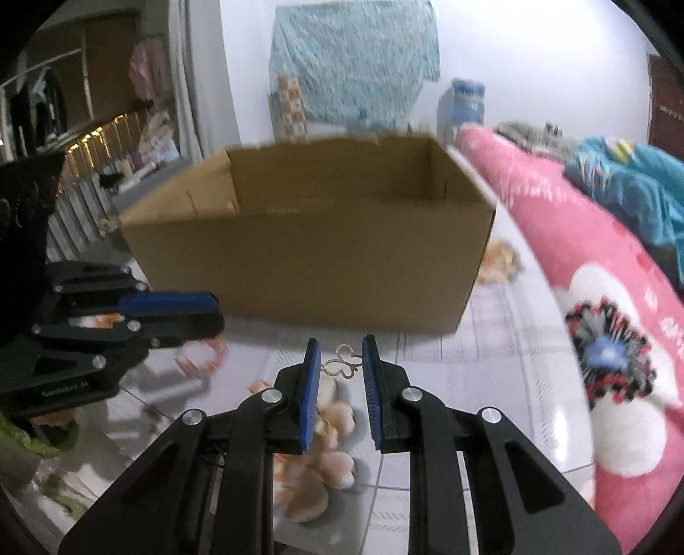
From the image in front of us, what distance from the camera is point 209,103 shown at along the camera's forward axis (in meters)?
1.331

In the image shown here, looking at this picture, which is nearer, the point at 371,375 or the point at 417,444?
the point at 417,444

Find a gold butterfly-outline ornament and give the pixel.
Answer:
(343, 362)

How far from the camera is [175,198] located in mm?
250

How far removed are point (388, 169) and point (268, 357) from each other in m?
0.266

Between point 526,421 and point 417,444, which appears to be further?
point 526,421

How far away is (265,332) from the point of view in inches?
8.55

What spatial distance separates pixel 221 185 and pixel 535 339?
412 millimetres

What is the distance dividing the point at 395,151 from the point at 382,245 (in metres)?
0.216

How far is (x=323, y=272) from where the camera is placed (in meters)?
0.169

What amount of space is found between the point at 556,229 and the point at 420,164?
0.201m

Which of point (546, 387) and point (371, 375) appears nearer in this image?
point (371, 375)

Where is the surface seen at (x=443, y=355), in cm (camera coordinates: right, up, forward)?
(7.9, -5.6, 18.4)

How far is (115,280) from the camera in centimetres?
11.6

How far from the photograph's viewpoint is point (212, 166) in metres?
0.303

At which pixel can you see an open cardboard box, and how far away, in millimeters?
[308,265], 166 millimeters

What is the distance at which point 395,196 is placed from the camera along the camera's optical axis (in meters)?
0.338

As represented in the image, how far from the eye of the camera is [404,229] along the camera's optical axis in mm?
137

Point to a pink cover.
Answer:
(596,298)

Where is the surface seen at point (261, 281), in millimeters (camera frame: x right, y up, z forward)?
(-57, 0, 185)
